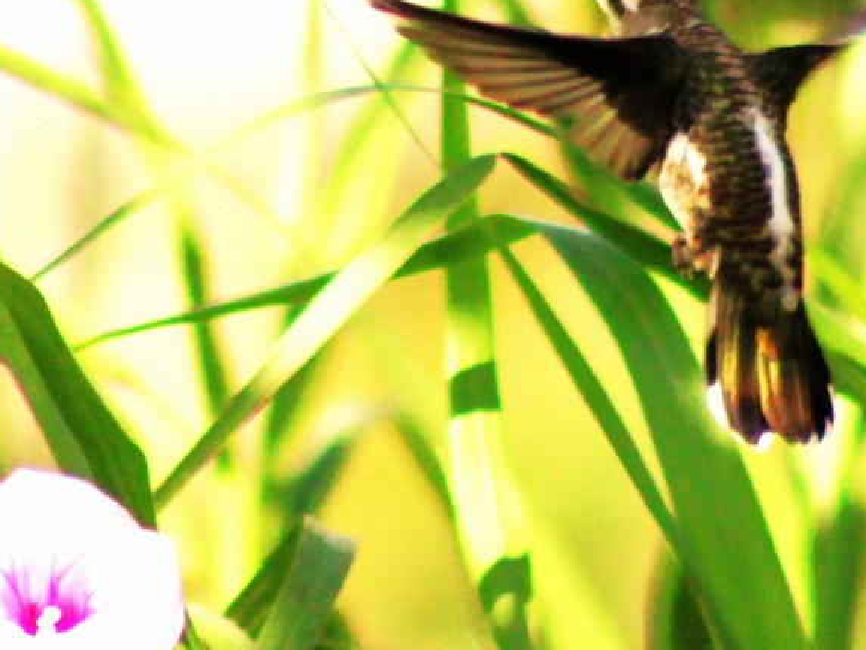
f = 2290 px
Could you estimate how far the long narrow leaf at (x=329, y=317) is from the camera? 16.2 inches
